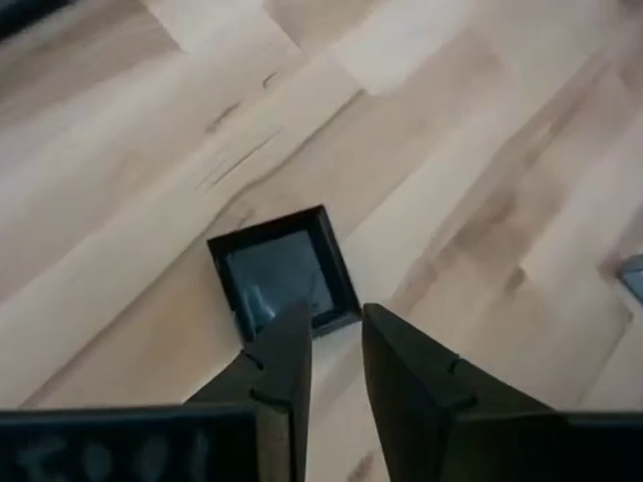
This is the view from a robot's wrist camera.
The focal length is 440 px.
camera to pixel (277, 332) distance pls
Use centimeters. about 8.4 cm
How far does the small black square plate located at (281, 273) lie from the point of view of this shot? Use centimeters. about 22.4 cm
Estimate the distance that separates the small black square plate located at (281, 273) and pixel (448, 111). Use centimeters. about 14.8 cm
